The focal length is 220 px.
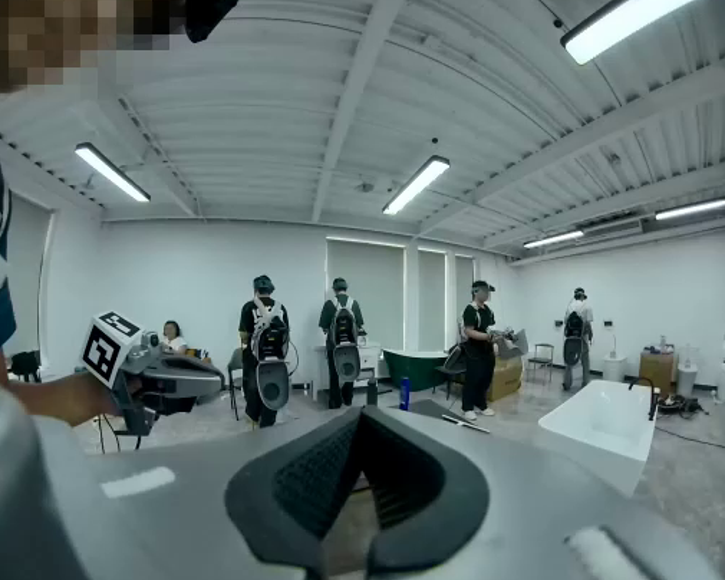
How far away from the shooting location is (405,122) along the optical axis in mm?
1651

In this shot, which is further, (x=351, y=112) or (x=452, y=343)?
(x=452, y=343)

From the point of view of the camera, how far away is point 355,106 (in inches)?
52.26

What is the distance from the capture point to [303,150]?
6.636 ft

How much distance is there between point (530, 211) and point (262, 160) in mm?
4118

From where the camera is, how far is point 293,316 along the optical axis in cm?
349.0

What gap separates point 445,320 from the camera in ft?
14.813

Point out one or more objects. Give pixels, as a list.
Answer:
- squeegee [462, 419]

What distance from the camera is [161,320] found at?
2.798 m

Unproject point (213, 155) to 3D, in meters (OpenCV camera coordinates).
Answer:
(-1.623, -1.484, 1.891)

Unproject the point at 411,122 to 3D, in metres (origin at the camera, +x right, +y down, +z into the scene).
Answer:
(0.431, -1.488, 1.644)

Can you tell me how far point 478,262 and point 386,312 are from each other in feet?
8.815

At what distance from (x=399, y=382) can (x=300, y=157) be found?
354.3cm

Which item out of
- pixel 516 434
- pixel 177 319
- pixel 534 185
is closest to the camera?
pixel 516 434

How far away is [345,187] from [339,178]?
0.205 meters

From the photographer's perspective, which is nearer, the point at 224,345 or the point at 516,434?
the point at 516,434

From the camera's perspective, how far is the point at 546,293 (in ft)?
14.132

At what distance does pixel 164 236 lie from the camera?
289.5 centimetres
